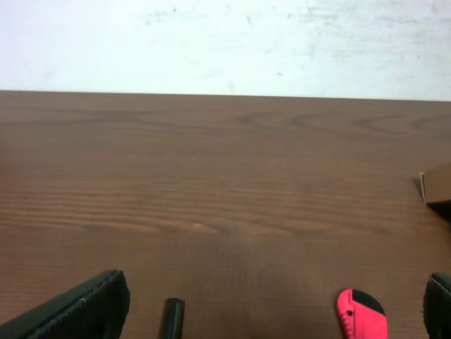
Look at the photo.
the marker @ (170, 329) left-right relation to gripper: left
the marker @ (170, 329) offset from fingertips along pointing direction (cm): 8.6
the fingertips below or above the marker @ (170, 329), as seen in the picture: above
